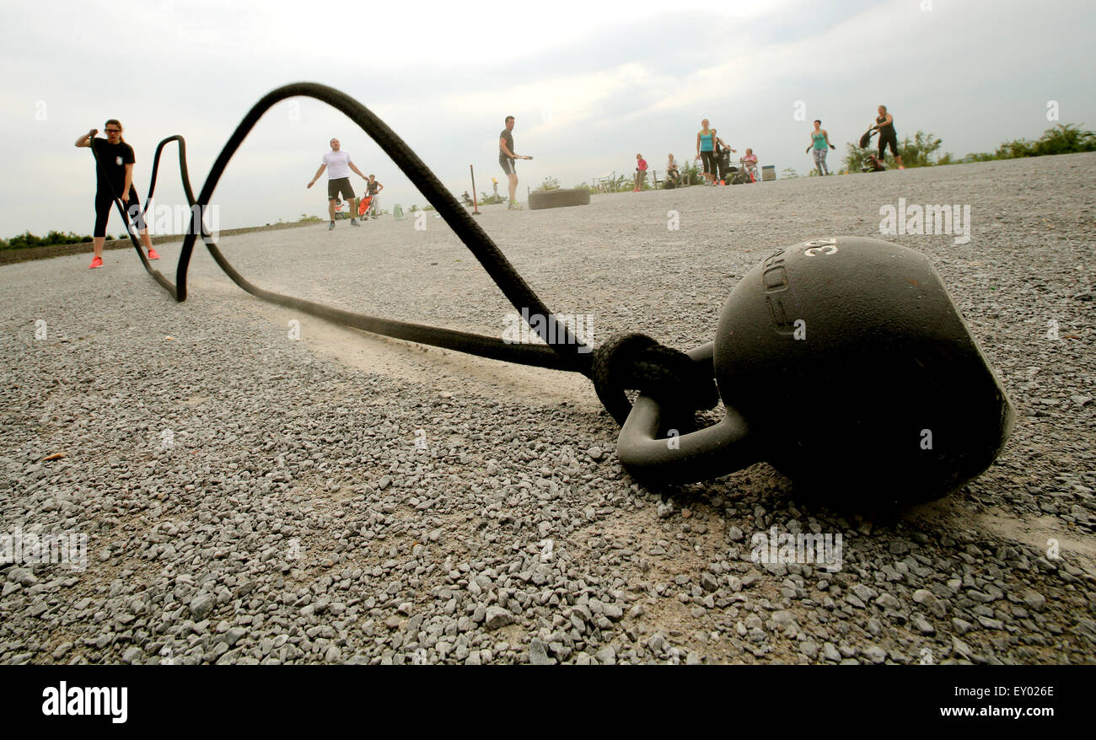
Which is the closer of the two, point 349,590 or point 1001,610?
point 1001,610
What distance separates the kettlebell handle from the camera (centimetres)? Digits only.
54.1
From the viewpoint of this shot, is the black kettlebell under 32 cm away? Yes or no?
no
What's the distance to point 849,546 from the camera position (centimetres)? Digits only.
51.5
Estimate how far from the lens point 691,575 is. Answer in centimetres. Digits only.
51.2
